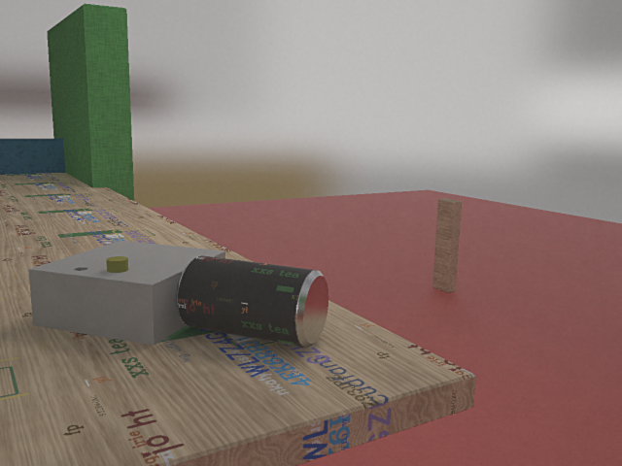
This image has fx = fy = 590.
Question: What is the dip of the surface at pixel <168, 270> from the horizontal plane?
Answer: 1 deg

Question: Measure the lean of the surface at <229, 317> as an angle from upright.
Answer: 13 deg

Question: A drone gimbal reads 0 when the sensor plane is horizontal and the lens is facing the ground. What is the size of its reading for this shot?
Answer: 79 deg

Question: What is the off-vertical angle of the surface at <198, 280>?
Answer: 37 deg

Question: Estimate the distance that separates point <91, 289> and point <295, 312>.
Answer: 183 mm

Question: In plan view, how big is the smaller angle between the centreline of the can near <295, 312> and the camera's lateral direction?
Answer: 22 deg

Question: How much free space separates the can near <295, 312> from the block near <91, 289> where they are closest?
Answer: 5 mm

